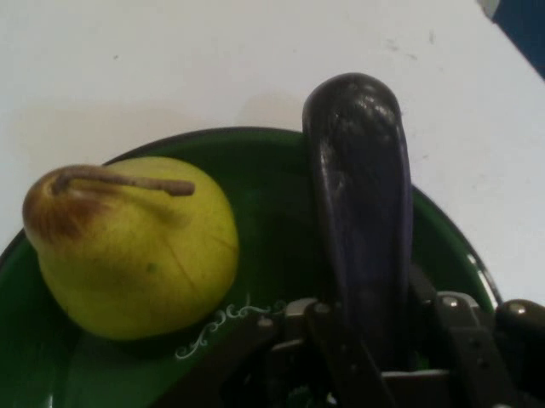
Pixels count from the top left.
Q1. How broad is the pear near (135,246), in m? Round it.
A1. 0.08m

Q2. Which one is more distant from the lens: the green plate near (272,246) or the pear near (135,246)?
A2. the green plate

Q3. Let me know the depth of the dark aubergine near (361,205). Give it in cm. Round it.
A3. 16cm

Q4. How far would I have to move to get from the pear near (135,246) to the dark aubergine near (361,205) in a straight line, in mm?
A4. 77mm

